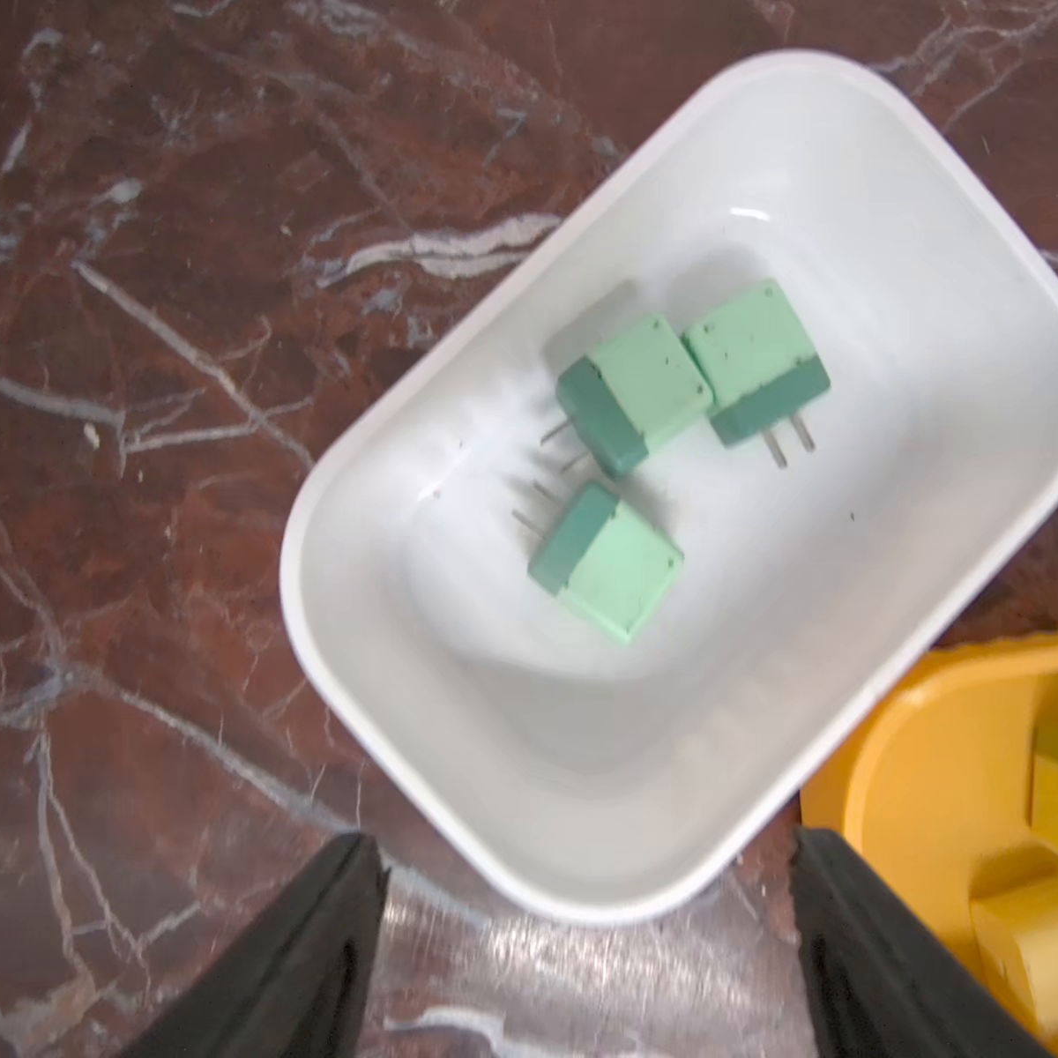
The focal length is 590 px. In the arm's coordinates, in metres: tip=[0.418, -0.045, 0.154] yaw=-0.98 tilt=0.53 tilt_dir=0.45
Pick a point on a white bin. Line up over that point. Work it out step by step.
White bin: at (913, 302)
Where the gripper would land: (555, 680)
Offset right in the image ~ 0.137 m
Offset up in the image ~ 0.137 m
Image right, in the arm's axes = (cos(yaw), sin(yaw)) = (cos(-0.98), sin(-0.98)) = (0.557, -0.830)
Image up, in the arm's axes = (-sin(yaw), cos(yaw)) = (0.830, 0.557)
Move = offset right * image right + offset up * image up = 0.137 * (0.557, -0.830) + 0.137 * (0.830, 0.557) = (0.190, -0.037) m
New position = tip + move = (0.418, -0.045) + (0.190, -0.037) = (0.608, -0.082) m
Distance to move = sqrt(0.190**2 + (-0.037)**2) = 0.194 m
Already lined up (within 0.02 m)? 0.194 >= 0.02, so no
